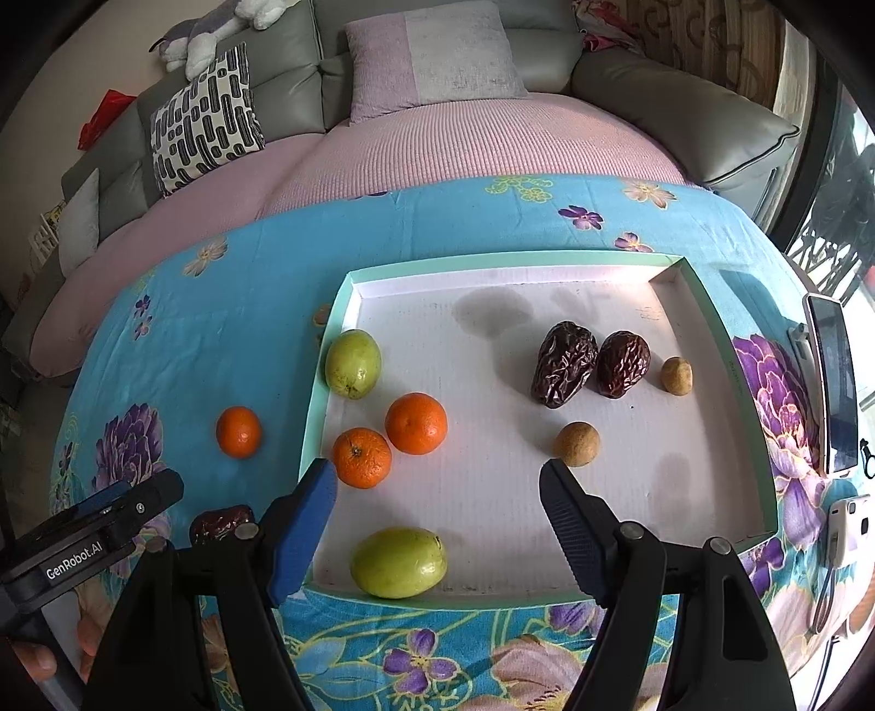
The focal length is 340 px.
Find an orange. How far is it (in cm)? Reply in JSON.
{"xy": [414, 418], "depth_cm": 18.2}
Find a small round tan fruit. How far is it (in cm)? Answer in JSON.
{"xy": [578, 443], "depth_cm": 16.8}
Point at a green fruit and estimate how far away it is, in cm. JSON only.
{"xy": [396, 564], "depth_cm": 14.0}
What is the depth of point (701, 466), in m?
0.16
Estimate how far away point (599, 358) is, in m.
0.20
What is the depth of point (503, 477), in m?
0.19
